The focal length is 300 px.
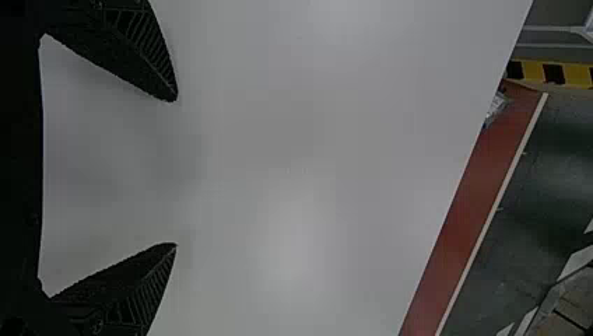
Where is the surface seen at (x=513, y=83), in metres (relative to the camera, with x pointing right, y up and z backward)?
(1.428, 0.549, -1.971)

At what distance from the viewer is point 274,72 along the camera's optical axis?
25.5 cm

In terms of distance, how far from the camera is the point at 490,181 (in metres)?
2.33

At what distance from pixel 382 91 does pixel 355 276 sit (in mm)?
223

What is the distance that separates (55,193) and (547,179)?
12.861 ft

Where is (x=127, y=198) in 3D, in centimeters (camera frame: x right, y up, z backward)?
(-13.9, -2.6, -24.9)

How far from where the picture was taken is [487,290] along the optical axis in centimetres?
334.6

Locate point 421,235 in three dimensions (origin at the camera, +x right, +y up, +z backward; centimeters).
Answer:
(16.8, -9.3, -40.6)

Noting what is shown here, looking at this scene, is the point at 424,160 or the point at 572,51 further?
the point at 572,51

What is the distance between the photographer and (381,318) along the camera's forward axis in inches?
17.17

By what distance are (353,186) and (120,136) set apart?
214mm

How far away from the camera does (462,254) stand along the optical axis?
8.439 feet

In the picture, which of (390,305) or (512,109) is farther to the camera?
(512,109)

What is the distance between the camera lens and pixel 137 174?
24.7 cm

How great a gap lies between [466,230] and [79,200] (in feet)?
8.96

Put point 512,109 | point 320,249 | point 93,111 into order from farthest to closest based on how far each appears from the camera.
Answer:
1. point 512,109
2. point 320,249
3. point 93,111

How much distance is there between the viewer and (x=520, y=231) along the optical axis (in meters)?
3.21

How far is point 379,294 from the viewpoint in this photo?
41.2 cm

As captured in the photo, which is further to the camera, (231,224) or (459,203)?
(459,203)

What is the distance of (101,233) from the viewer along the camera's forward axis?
24.8 cm

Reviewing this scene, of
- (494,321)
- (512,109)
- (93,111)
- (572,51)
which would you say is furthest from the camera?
(494,321)

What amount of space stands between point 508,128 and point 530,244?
2.24m

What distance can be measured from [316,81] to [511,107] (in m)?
2.36
